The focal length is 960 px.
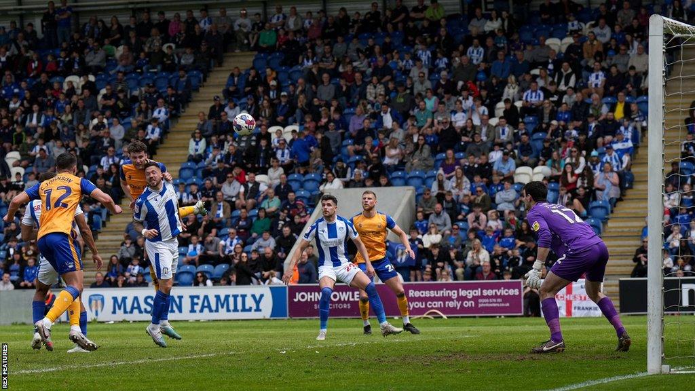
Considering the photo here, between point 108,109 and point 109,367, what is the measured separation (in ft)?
87.7

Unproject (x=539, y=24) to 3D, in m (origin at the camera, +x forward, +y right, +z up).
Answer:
(33.97, 6.81, 6.06)

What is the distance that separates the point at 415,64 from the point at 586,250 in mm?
22358

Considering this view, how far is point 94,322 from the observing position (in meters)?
26.7

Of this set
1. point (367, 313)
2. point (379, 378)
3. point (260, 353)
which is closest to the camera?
point (379, 378)

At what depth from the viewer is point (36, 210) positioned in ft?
44.7

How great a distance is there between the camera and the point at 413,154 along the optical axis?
30203 millimetres

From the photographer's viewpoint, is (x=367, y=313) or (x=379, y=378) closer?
(x=379, y=378)

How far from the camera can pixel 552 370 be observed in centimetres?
992

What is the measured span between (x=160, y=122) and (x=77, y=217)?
22768mm

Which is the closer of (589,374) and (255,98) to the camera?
(589,374)

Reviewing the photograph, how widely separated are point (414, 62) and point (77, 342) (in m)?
23.4

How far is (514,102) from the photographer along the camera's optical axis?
1214 inches

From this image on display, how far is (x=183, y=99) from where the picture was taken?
36.8m

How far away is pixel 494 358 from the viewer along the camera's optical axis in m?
11.2

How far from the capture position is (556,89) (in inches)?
1187

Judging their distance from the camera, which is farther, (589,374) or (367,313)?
(367,313)

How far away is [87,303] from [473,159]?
1207 cm

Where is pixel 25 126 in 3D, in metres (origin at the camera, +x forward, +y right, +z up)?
(36.69, -12.35, 2.64)

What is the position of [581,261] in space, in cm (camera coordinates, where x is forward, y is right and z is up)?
(1162, 284, -80)

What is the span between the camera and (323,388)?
883 centimetres

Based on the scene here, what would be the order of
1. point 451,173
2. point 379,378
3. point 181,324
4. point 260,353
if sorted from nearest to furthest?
point 379,378 → point 260,353 → point 181,324 → point 451,173

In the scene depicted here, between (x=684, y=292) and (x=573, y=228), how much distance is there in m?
12.0
